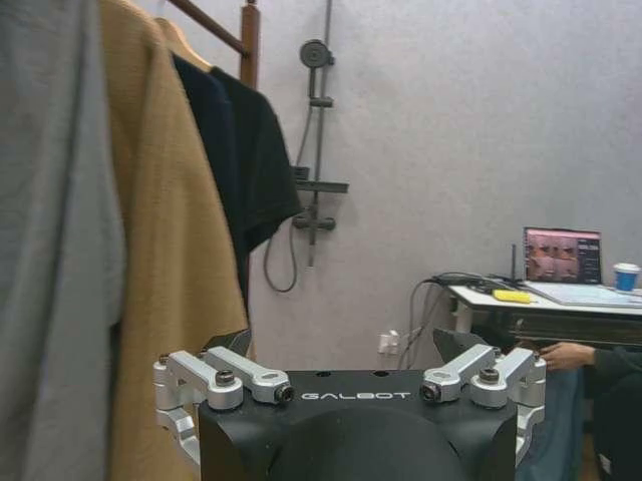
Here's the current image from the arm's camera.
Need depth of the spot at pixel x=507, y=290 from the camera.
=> Approx. 1.48 metres
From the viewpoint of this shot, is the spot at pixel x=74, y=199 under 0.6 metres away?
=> Yes
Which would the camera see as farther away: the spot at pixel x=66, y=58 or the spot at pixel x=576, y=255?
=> The spot at pixel x=576, y=255
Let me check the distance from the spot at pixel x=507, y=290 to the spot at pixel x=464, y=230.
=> Approx. 0.43 metres
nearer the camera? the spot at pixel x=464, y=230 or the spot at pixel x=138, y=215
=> The spot at pixel x=138, y=215
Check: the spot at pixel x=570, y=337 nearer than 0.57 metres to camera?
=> No
